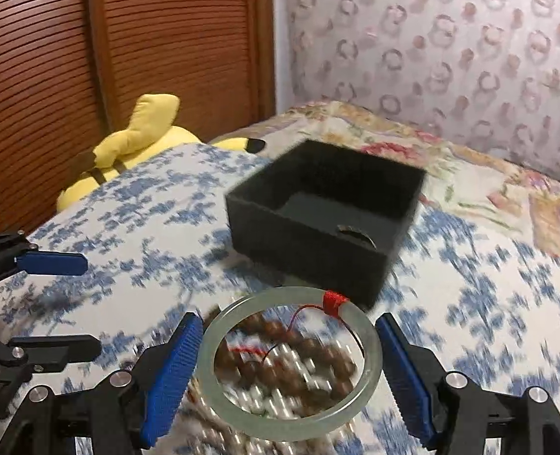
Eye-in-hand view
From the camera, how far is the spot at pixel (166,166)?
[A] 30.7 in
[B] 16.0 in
B
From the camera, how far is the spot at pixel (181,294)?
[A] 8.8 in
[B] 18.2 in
A
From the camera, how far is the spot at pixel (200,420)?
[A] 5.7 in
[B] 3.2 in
A
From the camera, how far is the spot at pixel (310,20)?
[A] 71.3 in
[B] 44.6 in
A
